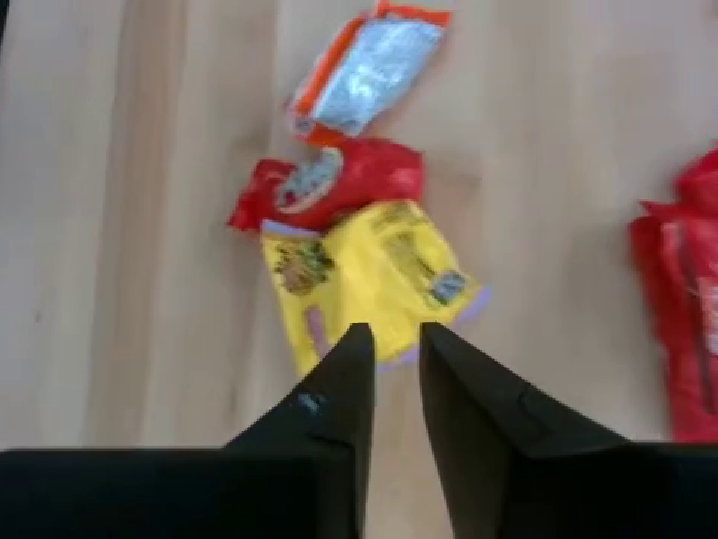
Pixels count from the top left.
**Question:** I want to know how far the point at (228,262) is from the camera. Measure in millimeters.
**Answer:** The point at (228,262) sits 202 mm from the camera.

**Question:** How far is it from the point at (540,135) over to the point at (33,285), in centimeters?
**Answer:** The 3D distance between the point at (540,135) and the point at (33,285) comes to 22.4 cm.

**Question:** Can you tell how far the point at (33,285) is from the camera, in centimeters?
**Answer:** Along the camera's viewing axis, the point at (33,285) is 21.1 cm out.

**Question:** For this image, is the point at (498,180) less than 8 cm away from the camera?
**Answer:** No.

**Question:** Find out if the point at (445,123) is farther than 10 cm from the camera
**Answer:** Yes.

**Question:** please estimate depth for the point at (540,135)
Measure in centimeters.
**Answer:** The z-distance from the camera to the point at (540,135) is 19.5 cm.

